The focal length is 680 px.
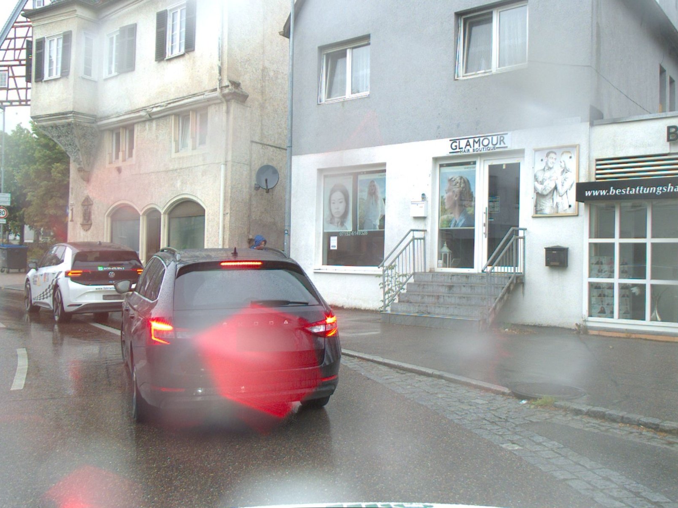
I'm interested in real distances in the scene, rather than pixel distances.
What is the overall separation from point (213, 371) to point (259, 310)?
569mm

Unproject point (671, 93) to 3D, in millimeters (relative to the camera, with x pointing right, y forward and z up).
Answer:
(9263, 18980, 4277)

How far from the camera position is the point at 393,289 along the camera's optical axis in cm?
1525

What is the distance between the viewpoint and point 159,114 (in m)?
21.5

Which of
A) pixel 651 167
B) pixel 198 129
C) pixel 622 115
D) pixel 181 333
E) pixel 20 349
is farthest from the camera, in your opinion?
pixel 198 129

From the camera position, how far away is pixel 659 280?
11387 millimetres

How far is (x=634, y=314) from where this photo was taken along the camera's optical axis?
12.3 meters

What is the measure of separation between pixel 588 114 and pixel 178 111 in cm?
1266

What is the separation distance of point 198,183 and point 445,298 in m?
9.90

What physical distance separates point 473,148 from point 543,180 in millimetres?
1653

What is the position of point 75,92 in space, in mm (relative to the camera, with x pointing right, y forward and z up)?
(-8884, 23113, 5193)

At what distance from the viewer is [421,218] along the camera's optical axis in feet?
48.7

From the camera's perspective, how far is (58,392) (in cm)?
1277

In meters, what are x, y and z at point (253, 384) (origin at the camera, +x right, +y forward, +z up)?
(-0.66, 5.29, -0.96)

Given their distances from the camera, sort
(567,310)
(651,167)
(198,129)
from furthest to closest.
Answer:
(198,129), (567,310), (651,167)

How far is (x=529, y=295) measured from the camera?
1322cm

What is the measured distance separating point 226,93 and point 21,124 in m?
28.7

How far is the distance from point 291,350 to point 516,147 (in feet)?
30.6

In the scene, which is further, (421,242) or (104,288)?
(421,242)

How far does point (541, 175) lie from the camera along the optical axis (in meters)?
13.1

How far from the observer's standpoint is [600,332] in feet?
39.3

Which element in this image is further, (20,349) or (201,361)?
(20,349)

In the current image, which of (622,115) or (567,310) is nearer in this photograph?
(567,310)
